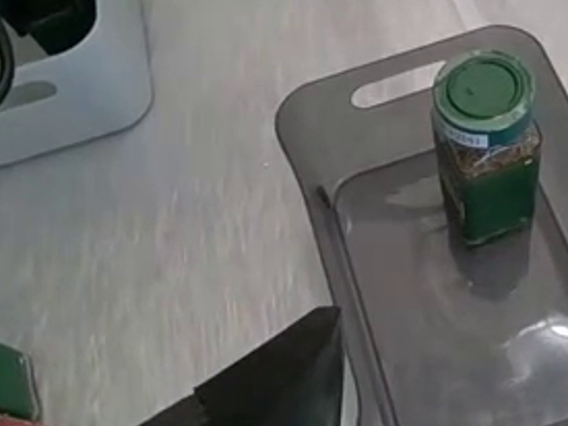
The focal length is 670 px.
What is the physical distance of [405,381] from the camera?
343 millimetres

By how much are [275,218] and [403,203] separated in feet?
0.256

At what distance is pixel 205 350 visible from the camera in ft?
1.262

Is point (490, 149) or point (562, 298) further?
point (562, 298)

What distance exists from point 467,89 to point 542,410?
0.533 feet

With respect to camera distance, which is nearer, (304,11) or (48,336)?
(48,336)

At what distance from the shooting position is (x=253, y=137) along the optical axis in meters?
0.447

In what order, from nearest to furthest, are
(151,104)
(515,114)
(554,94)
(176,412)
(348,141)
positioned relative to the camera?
(176,412) < (515,114) < (554,94) < (348,141) < (151,104)

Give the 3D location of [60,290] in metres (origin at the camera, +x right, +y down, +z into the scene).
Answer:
(-0.128, 0.046, 0.430)

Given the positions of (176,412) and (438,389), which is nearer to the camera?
(176,412)

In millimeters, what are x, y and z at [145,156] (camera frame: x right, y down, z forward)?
(-86, -37, 463)

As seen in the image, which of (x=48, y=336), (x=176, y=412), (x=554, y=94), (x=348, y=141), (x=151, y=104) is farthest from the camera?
(x=151, y=104)

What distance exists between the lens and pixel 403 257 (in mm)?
376

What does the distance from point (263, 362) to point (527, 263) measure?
300 mm

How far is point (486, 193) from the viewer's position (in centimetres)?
31.2

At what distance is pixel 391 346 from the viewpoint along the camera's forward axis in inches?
13.93

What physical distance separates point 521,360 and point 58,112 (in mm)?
311

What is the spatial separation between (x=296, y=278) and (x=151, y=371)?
0.093 metres

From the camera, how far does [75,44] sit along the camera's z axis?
444 millimetres

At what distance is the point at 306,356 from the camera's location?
88mm

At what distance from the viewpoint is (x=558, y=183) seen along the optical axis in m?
0.343

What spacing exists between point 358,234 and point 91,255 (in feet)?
0.537

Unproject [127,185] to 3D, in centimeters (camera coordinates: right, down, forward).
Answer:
(-9.6, -1.8, 45.5)
